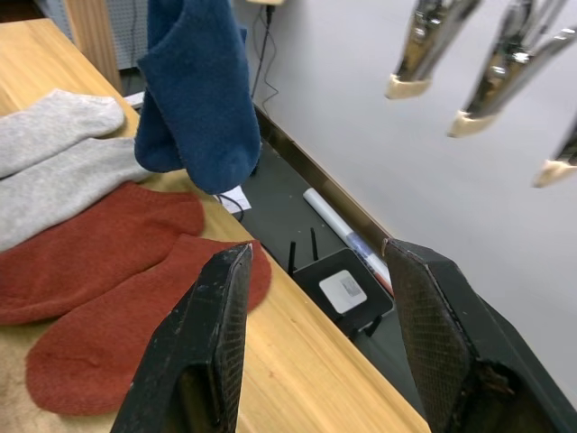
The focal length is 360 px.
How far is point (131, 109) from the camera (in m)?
0.395
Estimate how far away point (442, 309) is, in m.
0.067
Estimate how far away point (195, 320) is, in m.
0.066
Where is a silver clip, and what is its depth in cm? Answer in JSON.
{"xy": [434, 38], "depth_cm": 15.3}
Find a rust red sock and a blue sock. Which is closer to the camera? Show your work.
Rust red sock: pixel (78, 259), depth ≈ 26.8 cm
Blue sock: pixel (195, 69), depth ≈ 20.9 cm
Comparison: 20.9 < 26.8
Answer: blue sock
